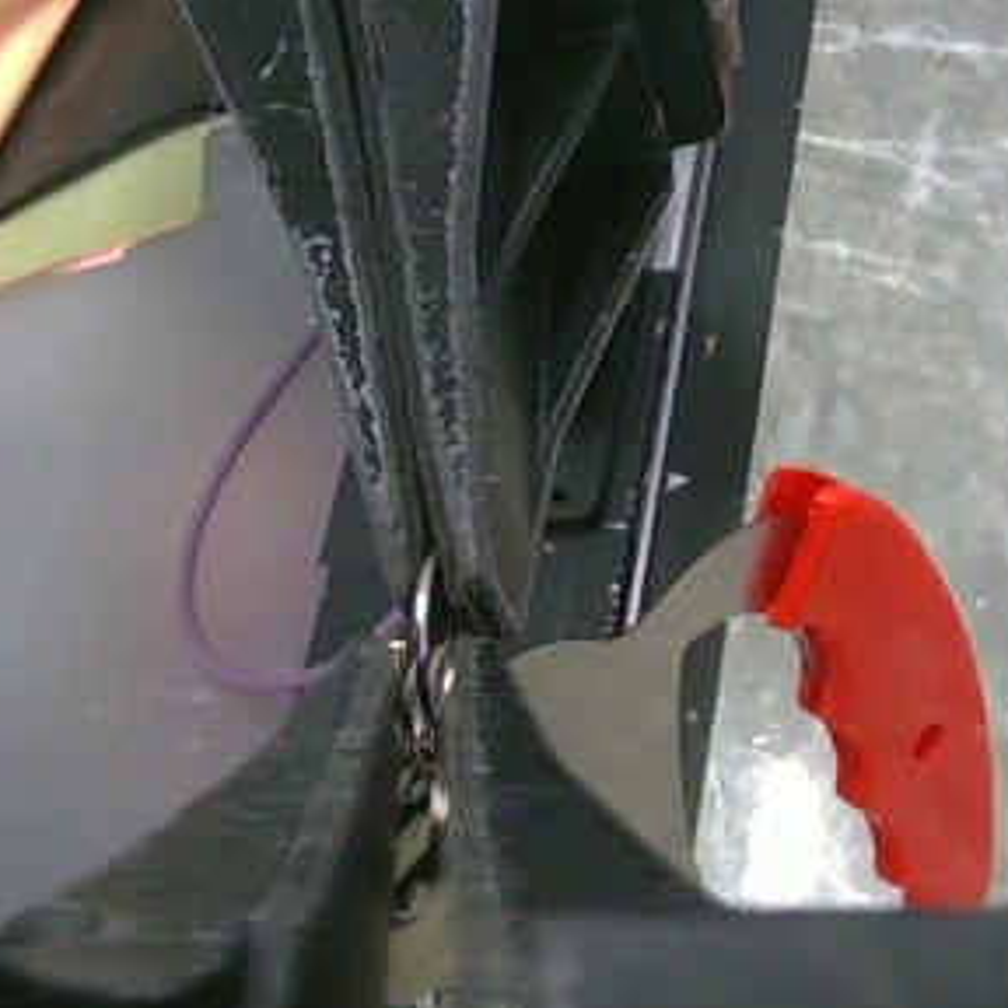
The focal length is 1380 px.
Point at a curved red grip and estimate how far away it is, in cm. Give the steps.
Position in the image: (845, 579)
Edges: (815, 716), (970, 643)
Apparent size = sqrt((970 - 815)**2 + (716 - 643)**2) = 171 px
Actual size ~ 2.2 cm
Distance from the camera = focal length * actual size / apparent size = 1380 * 2.2 / 171 = 17.8 cm
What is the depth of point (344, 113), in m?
0.145
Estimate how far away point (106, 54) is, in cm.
77.1
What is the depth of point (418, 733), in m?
0.136
